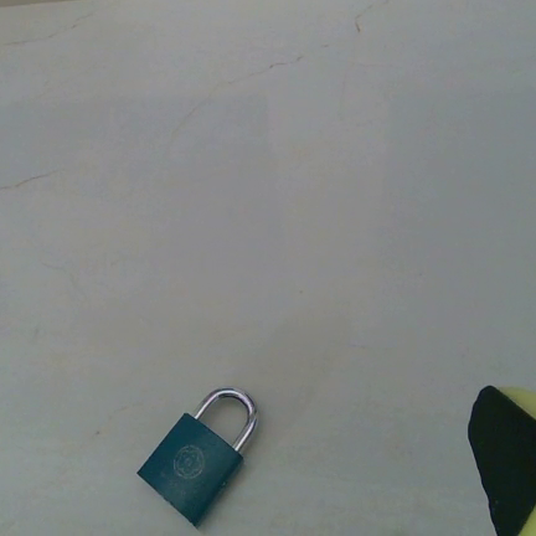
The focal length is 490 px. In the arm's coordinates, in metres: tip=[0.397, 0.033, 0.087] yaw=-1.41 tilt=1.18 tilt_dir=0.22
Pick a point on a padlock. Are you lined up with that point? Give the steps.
Padlock: pixel (191, 467)
Going straight down, the gripper lands at: (265, 503)
Error right in the image ≈ -0.022 m
Error up in the image ≈ 0.009 m
Image right, in the arm's axes = (cos(yaw), sin(yaw)) = (cos(-1.41), sin(-1.41)) = (0.160, -0.987)
Image up, in the arm's axes = (-sin(yaw), cos(yaw)) = (0.987, 0.160)
Move = error right × image right + error up × image up = -0.022 × (0.160, -0.987) + 0.009 × (0.987, 0.160) = (0.005, 0.023) m
New position = tip + move = (0.397, 0.033) + (0.005, 0.023) = (0.402, 0.056) m
Distance to move = √(0.005² + 0.023²) = 0.024 m
Lined up (within 0.02 m)? 0.024 ≥ 0.02, so no
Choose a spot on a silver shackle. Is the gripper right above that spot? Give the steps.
Silver shackle: pixel (230, 392)
Going straight down, the gripper lands at: (265, 503)
Error right in the image ≈ -0.011 m
Error up in the image ≈ 0.034 m
Image right, in the arm's axes = (cos(yaw), sin(yaw)) = (cos(-1.41), sin(-1.41)) = (0.160, -0.987)
Image up, in the arm's axes = (-sin(yaw), cos(yaw)) = (0.987, 0.160)
Move = error right × image right + error up × image up = -0.011 × (0.160, -0.987) + 0.034 × (0.987, 0.160) = (0.032, 0.016) m
New position = tip + move = (0.397, 0.033) + (0.032, 0.016) = (0.429, 0.049) m
Distance to move = √(0.032² + 0.016²) = 0.036 m
Lined up (within 0.02 m)? 0.036 ≥ 0.02, so no
